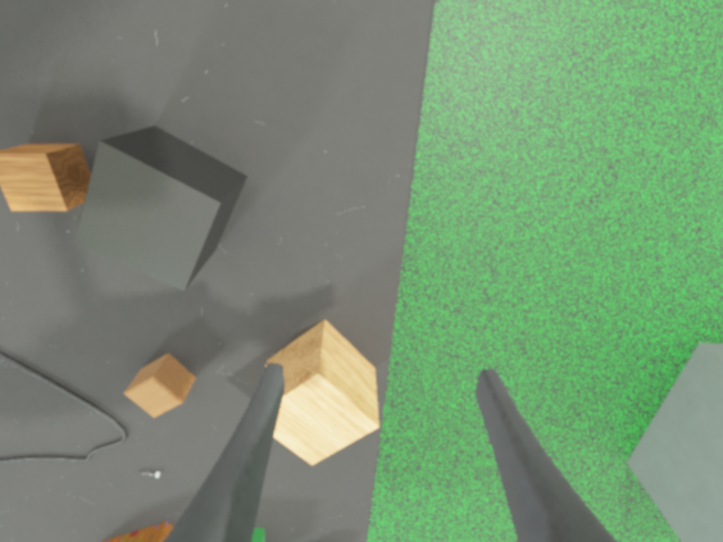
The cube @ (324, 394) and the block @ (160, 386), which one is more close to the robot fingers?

The cube

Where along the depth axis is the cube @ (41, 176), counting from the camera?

Roughly 20.6 centimetres

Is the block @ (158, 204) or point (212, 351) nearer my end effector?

The block @ (158, 204)

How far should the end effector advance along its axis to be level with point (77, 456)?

Roughly 11.7 centimetres

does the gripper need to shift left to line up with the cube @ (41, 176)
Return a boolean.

True

